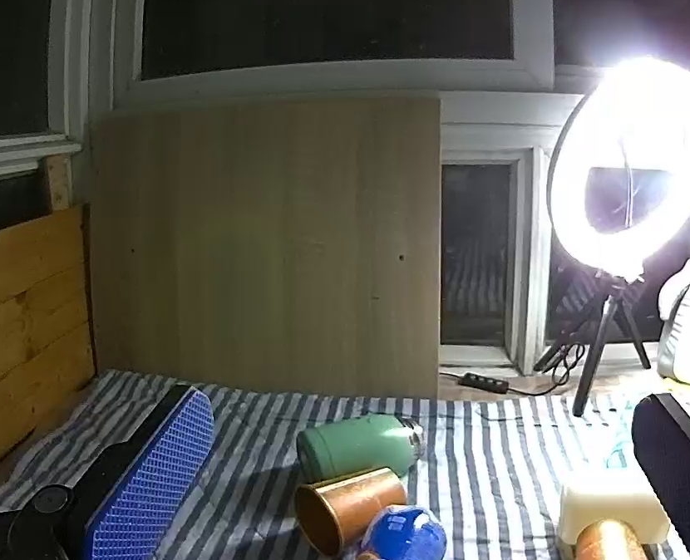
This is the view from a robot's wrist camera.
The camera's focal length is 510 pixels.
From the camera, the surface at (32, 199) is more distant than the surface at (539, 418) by 11.0 cm.
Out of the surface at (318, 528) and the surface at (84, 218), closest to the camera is the surface at (318, 528).
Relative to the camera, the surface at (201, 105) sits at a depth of 71.6 cm.
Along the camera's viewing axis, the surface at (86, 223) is 78.0 cm out.
